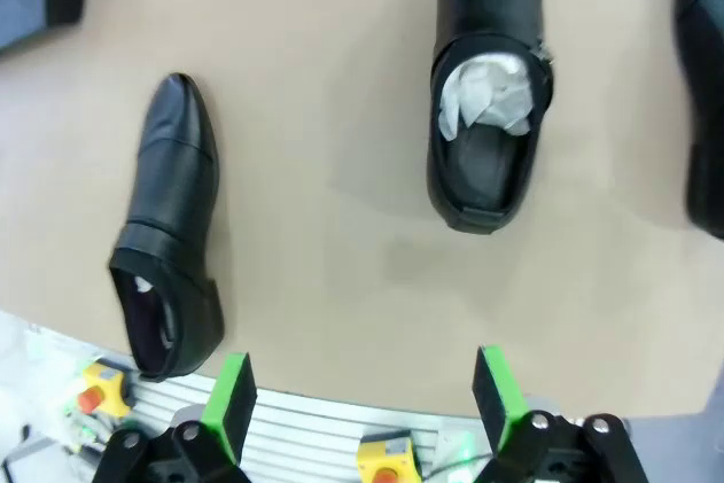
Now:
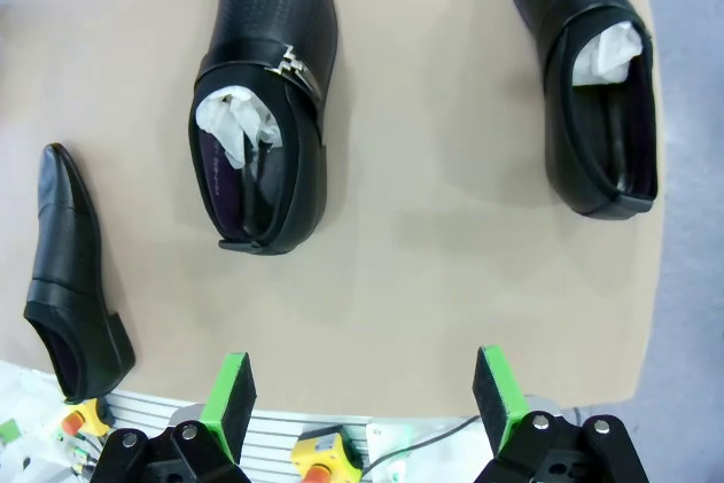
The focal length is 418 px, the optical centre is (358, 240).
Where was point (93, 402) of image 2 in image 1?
[120, 379]
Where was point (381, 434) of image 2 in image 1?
[447, 441]
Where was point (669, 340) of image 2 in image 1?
hidden
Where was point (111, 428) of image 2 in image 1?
[131, 411]
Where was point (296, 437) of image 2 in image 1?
[358, 440]
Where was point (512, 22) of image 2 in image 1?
[675, 70]
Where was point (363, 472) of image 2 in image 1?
[422, 479]
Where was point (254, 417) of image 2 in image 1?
[312, 414]
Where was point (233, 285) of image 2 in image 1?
[381, 264]
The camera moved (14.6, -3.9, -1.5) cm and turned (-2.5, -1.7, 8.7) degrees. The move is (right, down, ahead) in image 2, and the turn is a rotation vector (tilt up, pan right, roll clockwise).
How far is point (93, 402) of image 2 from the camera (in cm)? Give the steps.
In image 1: (120, 379)
Lens distortion: too large to triangulate
Estimated depth ~ 62.3 cm
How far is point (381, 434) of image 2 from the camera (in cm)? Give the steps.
In image 1: (447, 441)
Lens distortion: too large to triangulate
Estimated depth ~ 53.3 cm
